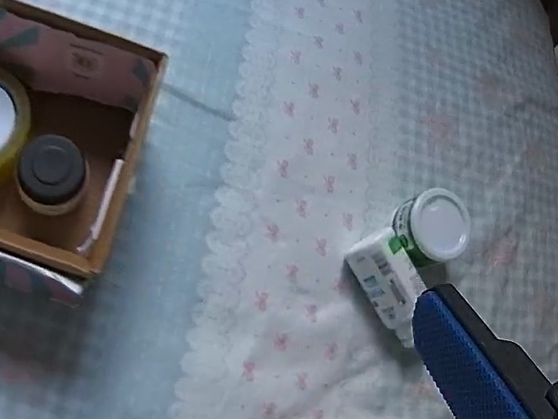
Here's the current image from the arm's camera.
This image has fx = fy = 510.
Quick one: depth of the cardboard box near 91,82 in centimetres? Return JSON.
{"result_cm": 40.4}
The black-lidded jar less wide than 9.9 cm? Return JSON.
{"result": true}
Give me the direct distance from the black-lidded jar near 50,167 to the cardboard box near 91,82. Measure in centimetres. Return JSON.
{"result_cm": 8.5}
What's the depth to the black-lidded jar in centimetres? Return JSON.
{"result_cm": 35.5}
